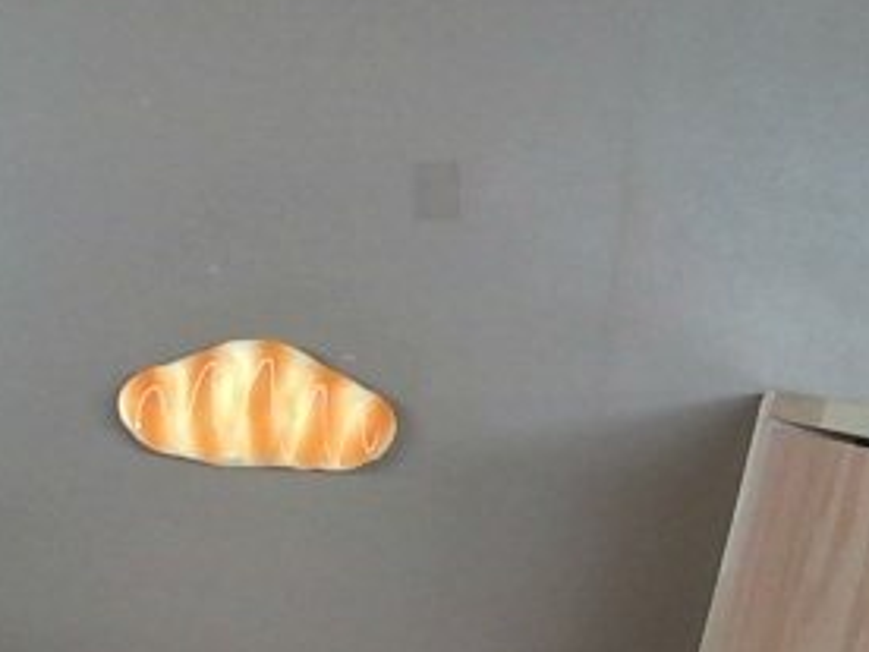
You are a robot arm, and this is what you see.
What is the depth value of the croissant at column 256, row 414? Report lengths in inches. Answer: Approximately 23.1 in
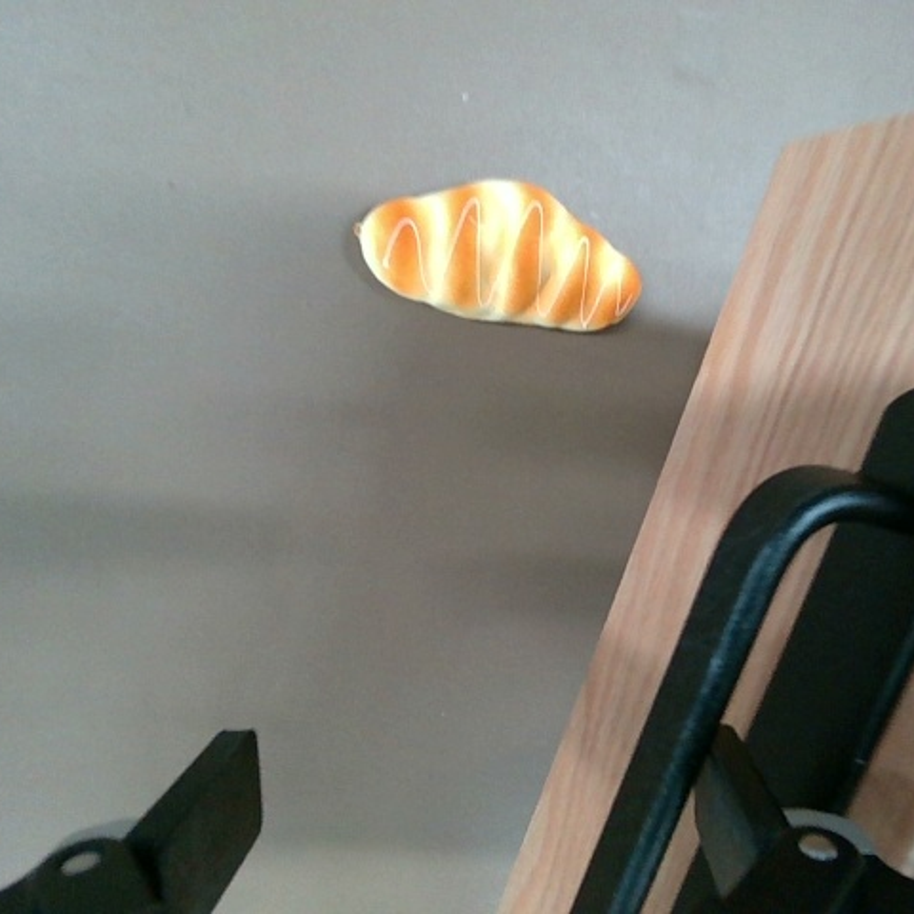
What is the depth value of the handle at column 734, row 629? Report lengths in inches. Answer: Approximately 5.0 in
